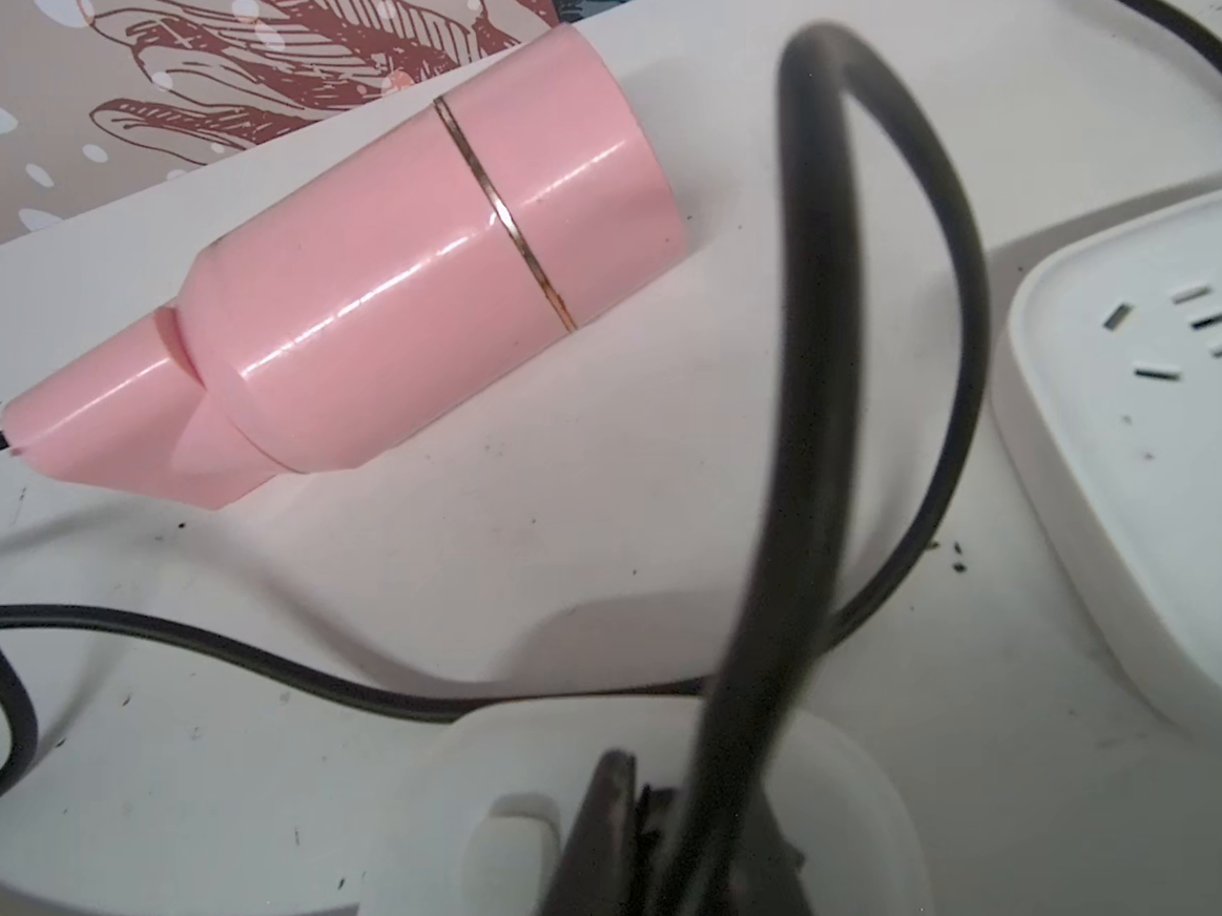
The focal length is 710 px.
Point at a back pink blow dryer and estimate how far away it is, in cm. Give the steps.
Location: (500, 220)
Edges: (82, 482), (640, 129)
Apparent span = sqrt((640 - 82)**2 + (482 - 129)**2) = 660 px
Physical span ~ 15.3 cm
Distance from the camera = focal length * physical span / apparent span = 710 * 15.3 / 660 = 16.5 cm
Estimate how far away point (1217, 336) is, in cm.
13.6
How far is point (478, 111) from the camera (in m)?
0.170
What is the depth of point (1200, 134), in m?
0.196
